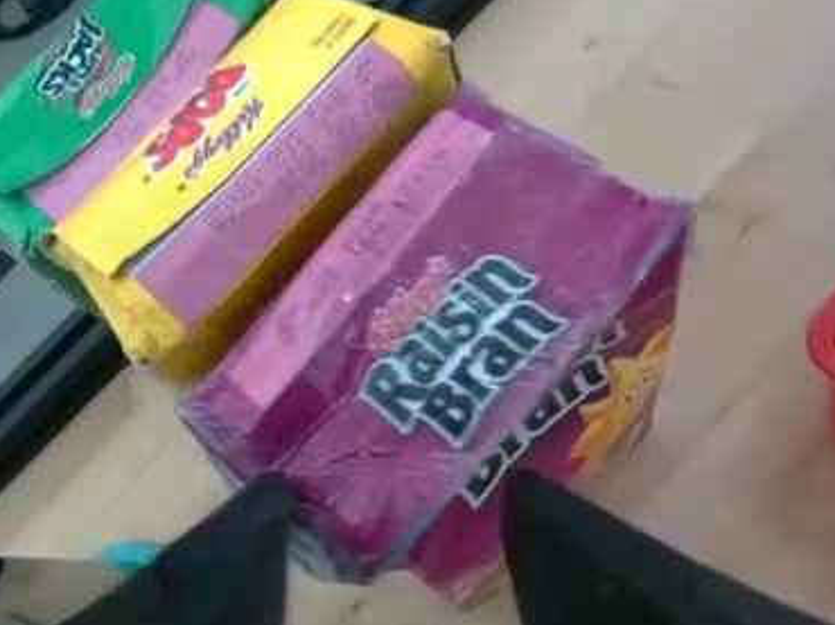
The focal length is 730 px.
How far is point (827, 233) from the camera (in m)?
0.202
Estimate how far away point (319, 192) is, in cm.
10.8
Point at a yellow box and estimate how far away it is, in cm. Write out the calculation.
Pixel: (206, 222)
Endpoints: (109, 322), (404, 21)
Apparent size = √((404 − 109)² + (322 − 21)²) = 421 px
Physical size ≈ 6.7 cm
Depth = focal length × physical size / apparent size = 730 × 6.7 / 421 = 11.6 cm
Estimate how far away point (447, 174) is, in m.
0.101
